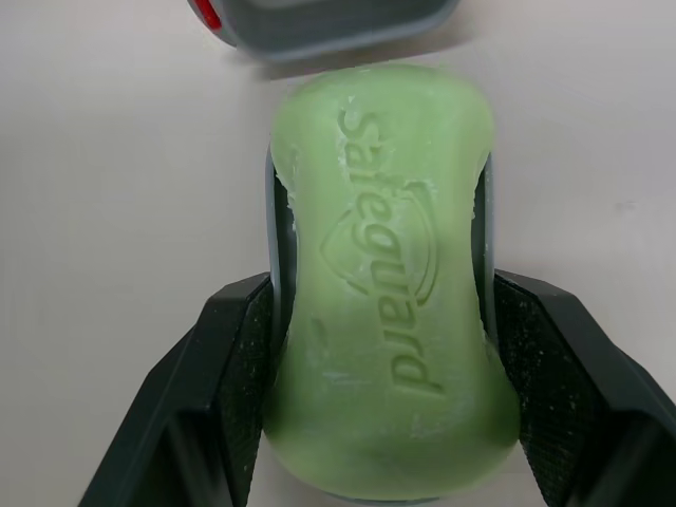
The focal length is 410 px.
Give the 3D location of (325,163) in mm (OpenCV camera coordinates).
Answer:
(-3, -17, 78)

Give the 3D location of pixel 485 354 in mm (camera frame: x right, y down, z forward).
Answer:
(26, 18, 75)

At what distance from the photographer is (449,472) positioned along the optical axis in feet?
0.227

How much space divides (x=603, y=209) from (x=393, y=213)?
3.14 inches

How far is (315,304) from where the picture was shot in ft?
0.244

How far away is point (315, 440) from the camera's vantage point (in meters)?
0.072

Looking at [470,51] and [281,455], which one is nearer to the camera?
[281,455]

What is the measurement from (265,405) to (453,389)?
0.035 meters

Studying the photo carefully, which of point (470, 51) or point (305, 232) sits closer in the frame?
point (305, 232)

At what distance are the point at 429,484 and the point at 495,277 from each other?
1.71 inches

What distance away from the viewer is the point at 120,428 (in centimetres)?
5.8

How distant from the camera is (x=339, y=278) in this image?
0.074 metres

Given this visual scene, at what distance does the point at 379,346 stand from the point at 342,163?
0.034 meters

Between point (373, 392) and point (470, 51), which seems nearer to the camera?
point (373, 392)

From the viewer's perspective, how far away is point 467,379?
0.071m

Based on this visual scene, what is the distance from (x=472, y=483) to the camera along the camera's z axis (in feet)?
0.233

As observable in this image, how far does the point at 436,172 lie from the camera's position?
3.05 inches

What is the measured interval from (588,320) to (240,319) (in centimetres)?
6.0

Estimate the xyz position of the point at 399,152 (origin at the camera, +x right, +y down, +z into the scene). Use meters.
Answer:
(0.011, -0.019, 0.077)

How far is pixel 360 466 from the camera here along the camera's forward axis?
7.0 cm

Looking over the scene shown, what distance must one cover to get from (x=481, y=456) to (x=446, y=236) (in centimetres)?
3.9
